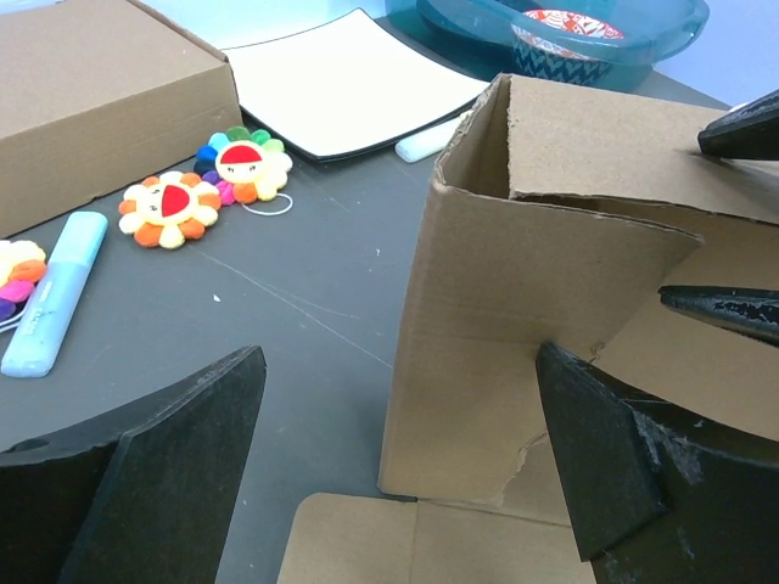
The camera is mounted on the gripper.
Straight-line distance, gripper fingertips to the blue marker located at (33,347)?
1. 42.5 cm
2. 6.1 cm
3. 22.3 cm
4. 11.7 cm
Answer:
3
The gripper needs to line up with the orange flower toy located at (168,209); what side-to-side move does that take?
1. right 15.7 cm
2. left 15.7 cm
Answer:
2
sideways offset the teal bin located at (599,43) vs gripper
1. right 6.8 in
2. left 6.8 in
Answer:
1
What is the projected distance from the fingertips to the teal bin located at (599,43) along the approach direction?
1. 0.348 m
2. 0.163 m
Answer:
1
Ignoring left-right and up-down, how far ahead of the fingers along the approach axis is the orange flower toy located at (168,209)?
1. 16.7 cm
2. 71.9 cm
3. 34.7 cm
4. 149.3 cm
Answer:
1
